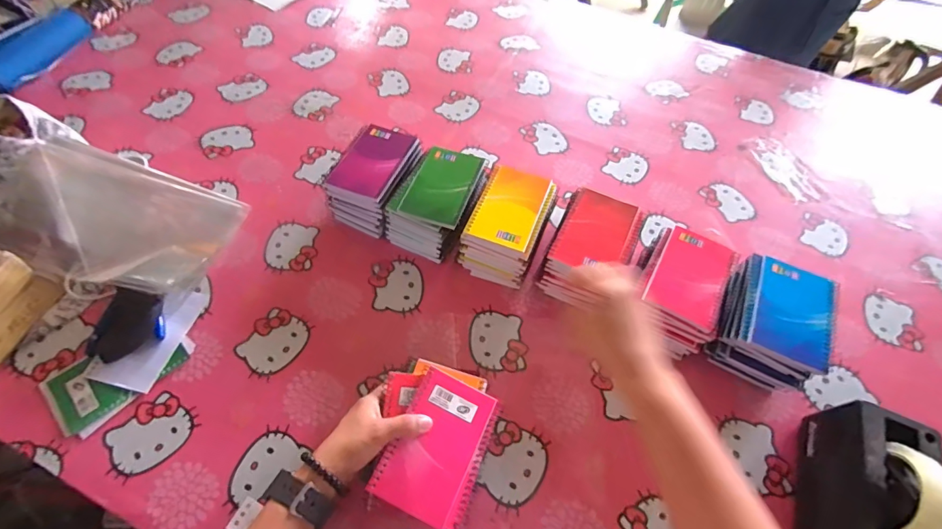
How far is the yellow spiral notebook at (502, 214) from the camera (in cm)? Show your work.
Endpoints: (524, 172), (495, 244)
True size ≈ 10.4 cm
Size in the image = sqrt((524 - 495)^2 + (244 - 172)^2) = 78 px
Focal length ≈ 430 px
Depth = focal length * true size / size in the image = 430 * 10.4 / 78 = 57.3 cm
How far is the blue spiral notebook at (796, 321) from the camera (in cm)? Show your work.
Endpoints: (801, 269), (785, 363)
True size ≈ 11.1 cm
Size in the image = sqrt((801 - 785)^2 + (363 - 269)^2) = 95 px
Depth = focal length * true size / size in the image = 430 * 11.1 / 95 = 50.2 cm
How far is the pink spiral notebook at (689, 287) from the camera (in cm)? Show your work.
Endpoints: (643, 270), (719, 308)
True size ≈ 10.6 cm
Size in the image = sqrt((719 - 643)^2 + (308 - 270)^2) = 85 px
Depth = focal length * true size / size in the image = 430 * 10.6 / 85 = 53.6 cm
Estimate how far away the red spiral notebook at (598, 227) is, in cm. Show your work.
Endpoints: (596, 191), (568, 267)
True size ≈ 10.4 cm
Size in the image = sqrt((596 - 568)^2 + (267 - 191)^2) = 81 px
Depth = focal length * true size / size in the image = 430 * 10.4 / 81 = 55.2 cm
